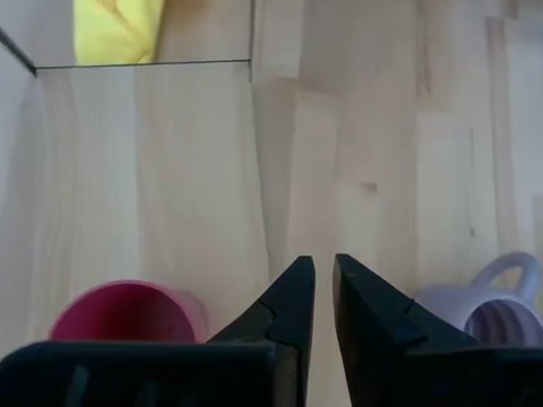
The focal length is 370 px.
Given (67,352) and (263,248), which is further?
(263,248)

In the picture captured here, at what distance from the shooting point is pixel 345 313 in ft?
0.28

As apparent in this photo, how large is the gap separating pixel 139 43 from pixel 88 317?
0.978ft

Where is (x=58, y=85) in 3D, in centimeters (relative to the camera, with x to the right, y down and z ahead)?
(-20.0, -11.1, 35.3)

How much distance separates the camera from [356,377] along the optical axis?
7.8 centimetres

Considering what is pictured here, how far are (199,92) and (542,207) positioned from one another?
40.9 centimetres

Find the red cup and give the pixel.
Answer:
[129, 317]

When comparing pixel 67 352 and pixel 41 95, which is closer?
pixel 67 352

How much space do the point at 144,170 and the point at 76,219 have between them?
7.2 centimetres

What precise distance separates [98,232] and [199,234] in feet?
0.28

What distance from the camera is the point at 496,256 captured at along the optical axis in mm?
395

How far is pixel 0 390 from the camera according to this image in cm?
3.7

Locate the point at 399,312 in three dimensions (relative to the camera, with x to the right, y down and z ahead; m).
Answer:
(0.024, 0.020, 0.067)

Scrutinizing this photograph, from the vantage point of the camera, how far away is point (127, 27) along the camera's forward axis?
38.9 centimetres

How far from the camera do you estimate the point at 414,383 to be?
4.9 centimetres

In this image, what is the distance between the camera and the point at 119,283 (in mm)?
197

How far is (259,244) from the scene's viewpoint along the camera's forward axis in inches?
13.08
